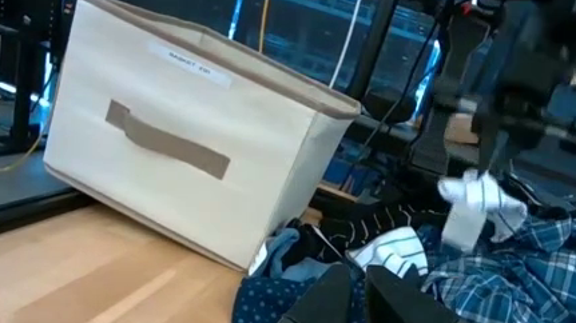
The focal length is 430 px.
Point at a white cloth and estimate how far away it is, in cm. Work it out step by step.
Position in the image: (473, 191)
Opposite edges: (459, 179), (516, 229)
Apparent size = √((516 − 459)² + (229 − 179)²) = 76 px
Actual size ≈ 8.0 cm
Depth = focal length × actual size / apparent size = 430 × 8.0 / 76 = 45.3 cm
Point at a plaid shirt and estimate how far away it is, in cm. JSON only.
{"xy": [568, 291], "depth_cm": 41.7}
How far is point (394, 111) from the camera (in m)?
1.14
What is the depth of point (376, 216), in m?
0.58
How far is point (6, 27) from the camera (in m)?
2.28
